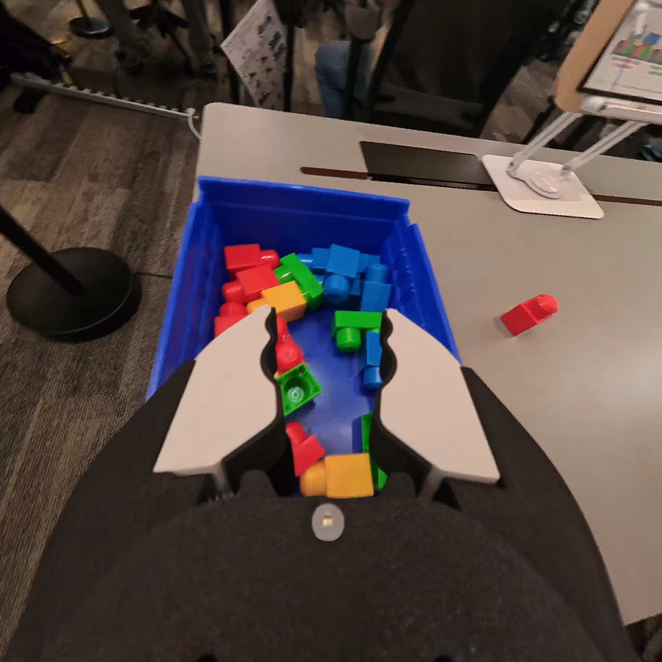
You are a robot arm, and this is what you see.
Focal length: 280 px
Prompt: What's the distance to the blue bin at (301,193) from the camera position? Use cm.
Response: 27.9 cm

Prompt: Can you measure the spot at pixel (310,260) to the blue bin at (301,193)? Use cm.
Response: 7.4 cm

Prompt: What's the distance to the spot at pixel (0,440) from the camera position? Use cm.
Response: 81.5 cm

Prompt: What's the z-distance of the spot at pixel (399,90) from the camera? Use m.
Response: 0.975 m

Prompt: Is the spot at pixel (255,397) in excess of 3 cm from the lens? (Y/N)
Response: Y

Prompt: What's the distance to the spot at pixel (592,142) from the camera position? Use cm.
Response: 244.8 cm

